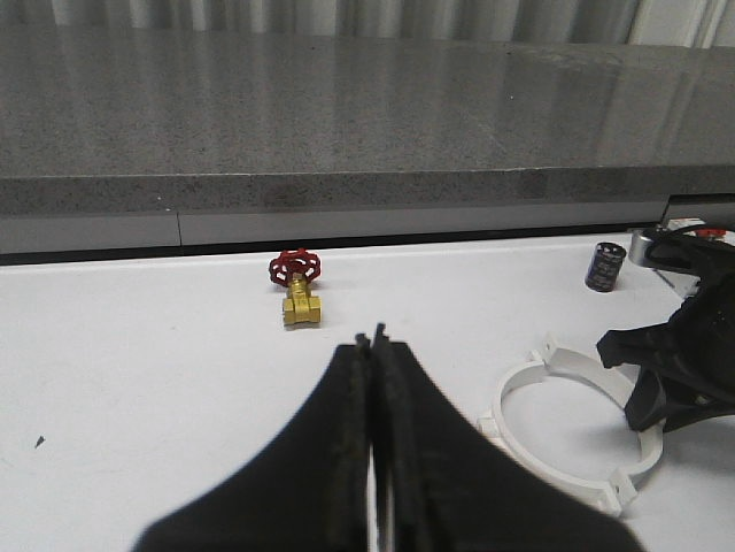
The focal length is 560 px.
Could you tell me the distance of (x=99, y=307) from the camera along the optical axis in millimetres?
527

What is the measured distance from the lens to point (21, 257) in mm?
577

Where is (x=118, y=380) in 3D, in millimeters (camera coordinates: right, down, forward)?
(-200, 104, 454)

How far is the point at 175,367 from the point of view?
469 millimetres

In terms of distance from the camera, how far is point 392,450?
0.279ft

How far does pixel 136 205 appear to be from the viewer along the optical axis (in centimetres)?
56.0

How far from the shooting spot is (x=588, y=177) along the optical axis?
657 millimetres

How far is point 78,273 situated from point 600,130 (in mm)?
656

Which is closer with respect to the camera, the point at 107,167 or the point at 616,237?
the point at 107,167

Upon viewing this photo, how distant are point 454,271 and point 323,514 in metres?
0.568

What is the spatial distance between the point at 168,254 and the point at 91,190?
0.105m

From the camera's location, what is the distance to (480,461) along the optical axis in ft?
0.245

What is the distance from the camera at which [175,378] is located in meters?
0.458

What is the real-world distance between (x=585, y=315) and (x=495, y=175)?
0.582ft

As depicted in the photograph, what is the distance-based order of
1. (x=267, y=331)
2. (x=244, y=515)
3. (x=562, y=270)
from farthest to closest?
(x=562, y=270)
(x=267, y=331)
(x=244, y=515)

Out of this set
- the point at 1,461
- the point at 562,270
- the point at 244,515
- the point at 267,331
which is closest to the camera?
the point at 244,515

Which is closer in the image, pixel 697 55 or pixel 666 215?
pixel 666 215

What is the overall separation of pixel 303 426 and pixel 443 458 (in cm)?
2.2

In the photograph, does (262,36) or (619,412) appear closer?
(619,412)

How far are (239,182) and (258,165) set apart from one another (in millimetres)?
32

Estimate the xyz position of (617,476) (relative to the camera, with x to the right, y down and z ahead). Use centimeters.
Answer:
(17.2, 15.6, 39.3)

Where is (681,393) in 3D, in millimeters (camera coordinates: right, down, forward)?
(213, 98, 387)

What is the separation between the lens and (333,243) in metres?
0.645
